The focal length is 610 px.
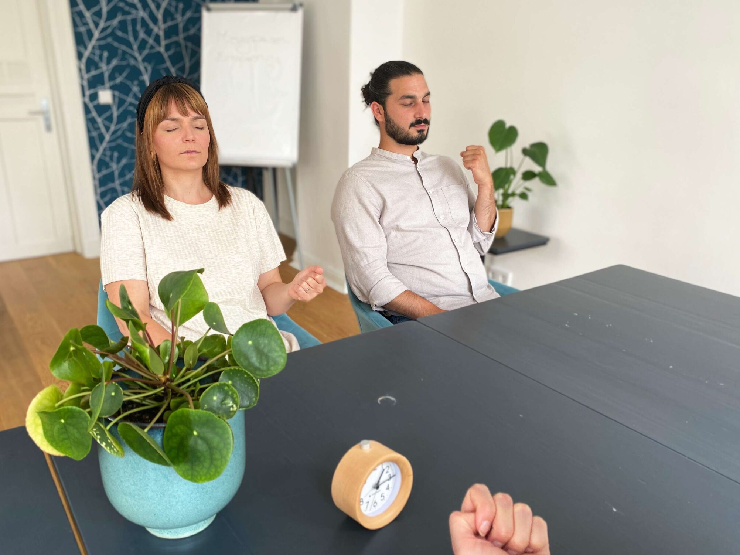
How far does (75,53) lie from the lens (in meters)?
4.09

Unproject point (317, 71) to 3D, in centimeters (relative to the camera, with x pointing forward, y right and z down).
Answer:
(381, -33, -129)

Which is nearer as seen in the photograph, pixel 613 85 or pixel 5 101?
pixel 613 85

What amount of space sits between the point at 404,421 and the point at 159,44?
4.20 metres

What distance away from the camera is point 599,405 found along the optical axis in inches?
43.3

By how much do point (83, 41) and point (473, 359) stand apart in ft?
13.0

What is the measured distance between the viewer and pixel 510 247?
109 inches

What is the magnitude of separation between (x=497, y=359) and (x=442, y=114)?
2.39 meters

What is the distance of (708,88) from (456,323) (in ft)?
5.19

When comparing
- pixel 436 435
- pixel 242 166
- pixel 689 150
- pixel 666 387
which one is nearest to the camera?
pixel 436 435

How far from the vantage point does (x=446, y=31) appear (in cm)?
326

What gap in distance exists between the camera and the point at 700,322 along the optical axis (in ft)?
4.99

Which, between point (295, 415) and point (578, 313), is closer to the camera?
point (295, 415)

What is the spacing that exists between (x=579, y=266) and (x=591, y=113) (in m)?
0.70

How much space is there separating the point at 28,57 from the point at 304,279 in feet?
12.7

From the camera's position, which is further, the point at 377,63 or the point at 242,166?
the point at 242,166

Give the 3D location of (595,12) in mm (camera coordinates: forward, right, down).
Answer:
(2586, 955, -1124)

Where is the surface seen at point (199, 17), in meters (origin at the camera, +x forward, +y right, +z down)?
(4.51, -1.26, -1.92)

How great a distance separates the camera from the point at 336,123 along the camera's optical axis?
368cm

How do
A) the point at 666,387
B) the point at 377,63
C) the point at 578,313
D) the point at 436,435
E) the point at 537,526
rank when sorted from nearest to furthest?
the point at 537,526 < the point at 436,435 < the point at 666,387 < the point at 578,313 < the point at 377,63

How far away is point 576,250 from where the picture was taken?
9.41ft

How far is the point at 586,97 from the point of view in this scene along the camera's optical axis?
2.68 metres

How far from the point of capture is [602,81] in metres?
2.61
